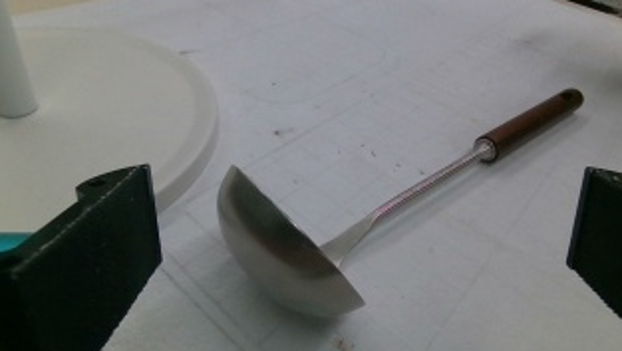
(1) what depth is the surface at (505, 129) at
[centimetres]
Solution: roughly 26.6 cm
(2) Compute the depth difference, the surface at (229, 114) minus the surface at (148, 304). [centimetres]
Solution: roughly 10.1 cm
(3) What is the distance between the camera and the surface at (249, 338), in centimetres?
Solution: roughly 16.4 cm
(4) Looking at this photo, what's the depth of the surface at (535, 294), in centimetres?
Solution: roughly 19.4 cm
